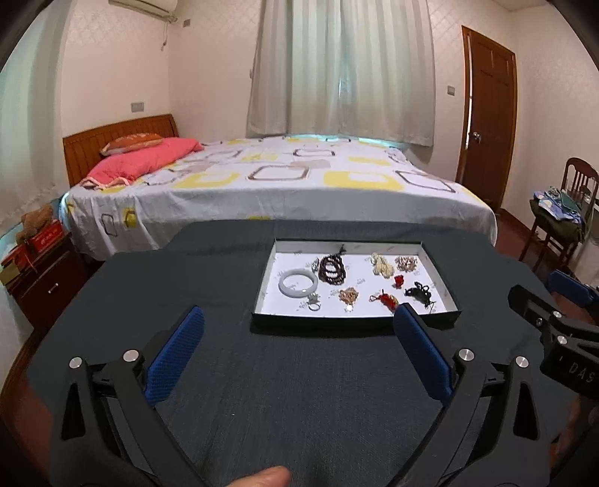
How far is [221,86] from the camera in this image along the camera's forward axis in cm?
169.9

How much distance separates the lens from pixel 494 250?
1.669 ft

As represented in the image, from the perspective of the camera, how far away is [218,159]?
1.161 m

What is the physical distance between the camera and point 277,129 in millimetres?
1839

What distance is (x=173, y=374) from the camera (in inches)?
2.82

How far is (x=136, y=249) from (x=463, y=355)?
1035 millimetres

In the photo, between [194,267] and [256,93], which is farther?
[256,93]

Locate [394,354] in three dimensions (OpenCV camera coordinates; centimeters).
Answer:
(13.1, 15.7, 27.5)

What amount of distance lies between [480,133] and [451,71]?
68.4 cm

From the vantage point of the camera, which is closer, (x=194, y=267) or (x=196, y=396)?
(x=196, y=396)

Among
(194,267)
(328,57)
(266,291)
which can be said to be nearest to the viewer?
(266,291)

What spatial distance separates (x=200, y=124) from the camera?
189.1 cm

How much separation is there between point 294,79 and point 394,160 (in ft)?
3.676

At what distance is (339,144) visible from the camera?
1.542m

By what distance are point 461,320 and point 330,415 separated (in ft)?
0.891

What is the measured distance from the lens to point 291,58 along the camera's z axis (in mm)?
1475

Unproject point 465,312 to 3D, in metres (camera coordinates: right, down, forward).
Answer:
(0.297, 0.127, 0.321)

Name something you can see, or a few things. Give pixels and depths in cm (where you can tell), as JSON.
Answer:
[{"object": "white bangle", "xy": [298, 284]}, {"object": "gold chain", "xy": [348, 296]}, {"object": "nightstand", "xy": [41, 270]}, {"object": "chair", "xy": [557, 227]}, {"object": "shallow white-lined tray", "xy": [352, 323], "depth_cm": 30.1}, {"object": "ring", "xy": [313, 305]}]
